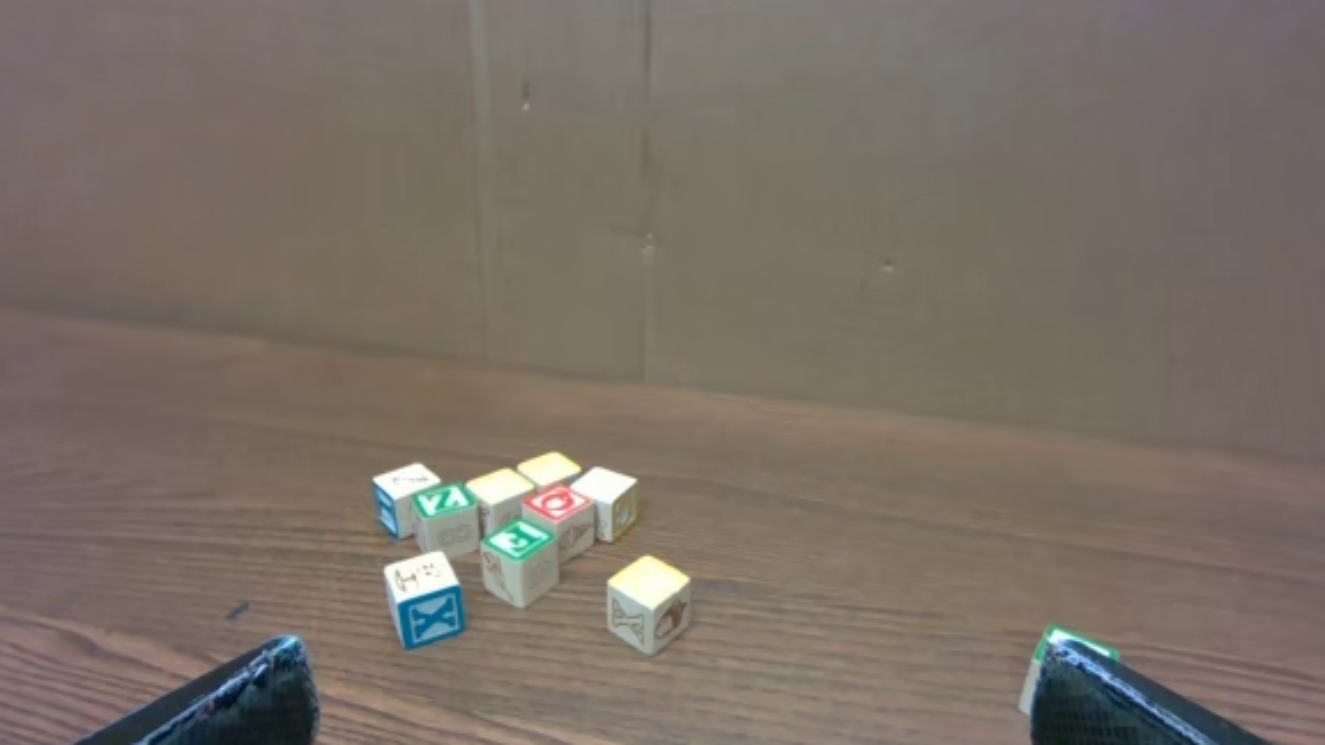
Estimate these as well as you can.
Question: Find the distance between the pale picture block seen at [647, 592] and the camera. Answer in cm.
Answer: 35.2 cm

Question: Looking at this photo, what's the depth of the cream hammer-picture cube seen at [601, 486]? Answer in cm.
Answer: 43.9 cm

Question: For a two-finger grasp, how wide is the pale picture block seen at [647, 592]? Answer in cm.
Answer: 4.0 cm

